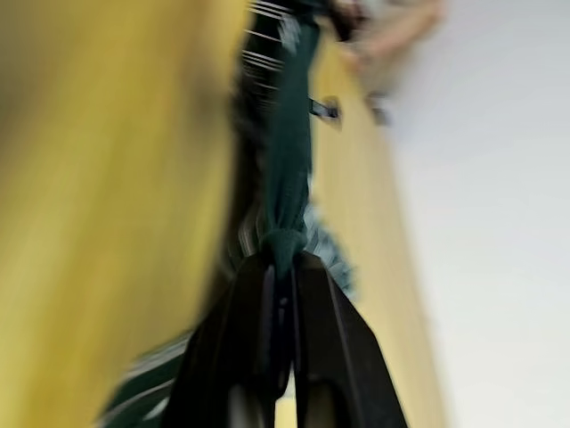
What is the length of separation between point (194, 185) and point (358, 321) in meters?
0.217

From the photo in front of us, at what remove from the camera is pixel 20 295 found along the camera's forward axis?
138mm

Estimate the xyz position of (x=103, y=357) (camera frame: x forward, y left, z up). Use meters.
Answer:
(0.163, 0.109, -0.077)

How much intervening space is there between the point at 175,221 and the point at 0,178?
0.104 meters

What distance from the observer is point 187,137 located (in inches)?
9.99

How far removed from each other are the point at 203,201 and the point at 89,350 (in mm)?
139

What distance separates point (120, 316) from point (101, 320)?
0.011m

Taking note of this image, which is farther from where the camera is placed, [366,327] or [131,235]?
[131,235]

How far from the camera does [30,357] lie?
5.33 inches

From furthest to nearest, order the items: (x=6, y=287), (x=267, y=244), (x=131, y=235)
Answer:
(x=131, y=235) > (x=6, y=287) > (x=267, y=244)

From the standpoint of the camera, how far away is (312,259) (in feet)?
0.272

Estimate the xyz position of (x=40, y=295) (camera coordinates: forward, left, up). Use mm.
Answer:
(145, 132, -36)

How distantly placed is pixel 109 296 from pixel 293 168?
5.78 inches

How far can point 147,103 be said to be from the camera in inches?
8.97

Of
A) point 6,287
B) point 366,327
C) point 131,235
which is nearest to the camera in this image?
point 366,327

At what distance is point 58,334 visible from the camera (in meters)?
0.148

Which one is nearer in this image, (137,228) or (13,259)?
(13,259)

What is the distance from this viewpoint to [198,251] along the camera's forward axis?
0.764 feet

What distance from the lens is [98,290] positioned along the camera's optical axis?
16.9cm

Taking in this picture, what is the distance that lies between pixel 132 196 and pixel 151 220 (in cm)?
2.2

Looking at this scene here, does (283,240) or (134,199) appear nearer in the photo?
(283,240)

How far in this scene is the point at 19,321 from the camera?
0.135 metres

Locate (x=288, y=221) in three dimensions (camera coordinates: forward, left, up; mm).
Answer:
(98, -1, 3)
